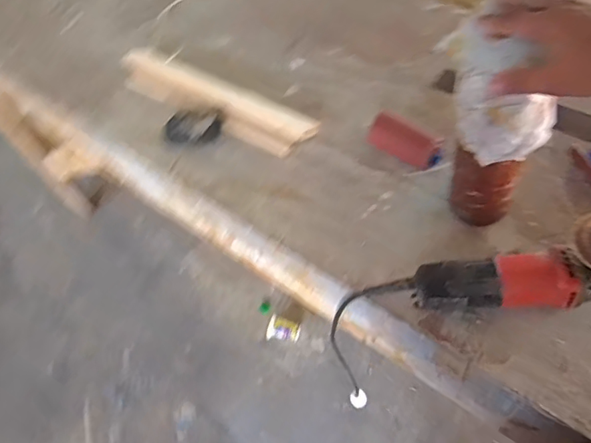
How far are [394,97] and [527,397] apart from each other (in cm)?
49.4

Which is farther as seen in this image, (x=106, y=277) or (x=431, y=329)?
(x=106, y=277)

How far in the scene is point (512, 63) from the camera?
0.471 m

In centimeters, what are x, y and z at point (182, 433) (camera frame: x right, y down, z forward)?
(-29.8, 55.6, 140.6)

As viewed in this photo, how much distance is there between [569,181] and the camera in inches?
29.69

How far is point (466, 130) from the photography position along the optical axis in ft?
1.972

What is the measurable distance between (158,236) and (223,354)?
45.2 cm

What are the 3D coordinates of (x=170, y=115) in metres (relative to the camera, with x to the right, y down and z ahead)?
(-0.222, -0.189, 0.924)

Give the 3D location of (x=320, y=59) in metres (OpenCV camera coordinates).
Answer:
(0.046, -0.298, 0.943)

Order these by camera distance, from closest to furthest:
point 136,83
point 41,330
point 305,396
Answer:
point 136,83 < point 305,396 < point 41,330

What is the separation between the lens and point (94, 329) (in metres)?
1.584

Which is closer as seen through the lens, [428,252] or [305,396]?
[428,252]

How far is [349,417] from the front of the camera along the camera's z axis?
137.1cm

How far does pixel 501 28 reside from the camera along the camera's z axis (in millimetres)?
477

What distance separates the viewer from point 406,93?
88.0 cm

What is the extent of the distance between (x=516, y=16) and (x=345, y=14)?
0.592m

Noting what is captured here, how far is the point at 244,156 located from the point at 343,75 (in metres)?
0.240

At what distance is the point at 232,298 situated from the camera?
1.593m

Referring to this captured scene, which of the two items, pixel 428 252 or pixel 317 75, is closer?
pixel 428 252

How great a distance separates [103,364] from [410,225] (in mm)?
1124

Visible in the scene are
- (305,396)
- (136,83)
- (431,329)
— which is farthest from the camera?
(305,396)

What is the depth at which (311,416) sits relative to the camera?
1.385 meters

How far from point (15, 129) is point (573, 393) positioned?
1476 mm
